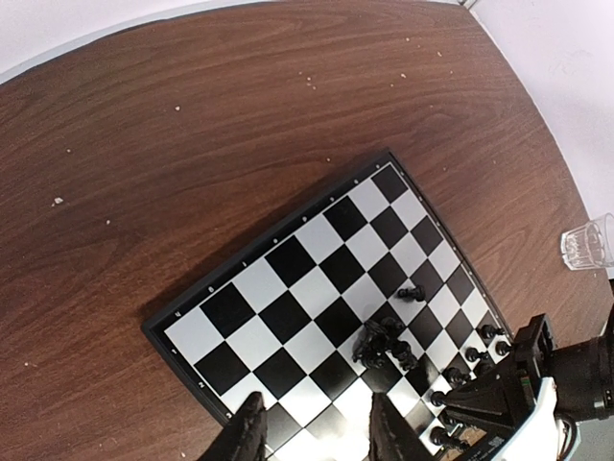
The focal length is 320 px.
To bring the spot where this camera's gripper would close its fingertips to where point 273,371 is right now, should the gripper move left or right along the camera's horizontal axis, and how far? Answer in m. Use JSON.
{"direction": "left", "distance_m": 0.033}

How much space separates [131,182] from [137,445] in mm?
218

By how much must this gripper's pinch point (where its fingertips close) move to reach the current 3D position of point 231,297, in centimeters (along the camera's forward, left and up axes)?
(14.2, 6.5, 1.0)

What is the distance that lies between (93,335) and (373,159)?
29.5cm

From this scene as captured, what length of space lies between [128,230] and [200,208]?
6.4 centimetres

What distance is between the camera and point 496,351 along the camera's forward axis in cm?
30.8

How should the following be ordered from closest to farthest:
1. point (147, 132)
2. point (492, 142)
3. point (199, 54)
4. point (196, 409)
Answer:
1. point (196, 409)
2. point (147, 132)
3. point (199, 54)
4. point (492, 142)

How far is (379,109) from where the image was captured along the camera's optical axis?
13.56 inches

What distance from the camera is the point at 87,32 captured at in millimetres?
249

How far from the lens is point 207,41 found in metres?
0.294

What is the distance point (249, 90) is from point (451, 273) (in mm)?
274

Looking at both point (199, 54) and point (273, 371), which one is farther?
point (199, 54)

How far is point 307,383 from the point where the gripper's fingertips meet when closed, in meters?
0.158

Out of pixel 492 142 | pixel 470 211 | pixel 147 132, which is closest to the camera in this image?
pixel 147 132

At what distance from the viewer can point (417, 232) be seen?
30.3cm

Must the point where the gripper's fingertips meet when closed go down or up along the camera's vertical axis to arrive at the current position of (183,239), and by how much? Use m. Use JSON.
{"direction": "up", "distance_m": 0.053}

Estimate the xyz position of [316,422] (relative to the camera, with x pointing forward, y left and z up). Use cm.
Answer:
(23.3, 0.0, -14.7)

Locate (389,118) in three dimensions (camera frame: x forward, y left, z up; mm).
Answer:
(347, -85, 139)

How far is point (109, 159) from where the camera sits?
0.238 m

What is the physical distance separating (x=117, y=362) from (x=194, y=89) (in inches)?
10.02

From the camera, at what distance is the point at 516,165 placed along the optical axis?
41.7 centimetres

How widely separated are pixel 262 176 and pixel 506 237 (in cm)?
31.3

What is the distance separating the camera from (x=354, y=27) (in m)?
0.369

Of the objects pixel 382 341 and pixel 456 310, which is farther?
pixel 456 310

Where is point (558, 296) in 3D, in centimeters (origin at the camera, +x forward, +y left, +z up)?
(39.4, -37.1, -8.6)

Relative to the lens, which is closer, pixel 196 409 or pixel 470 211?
pixel 196 409

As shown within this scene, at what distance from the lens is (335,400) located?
24.2 centimetres
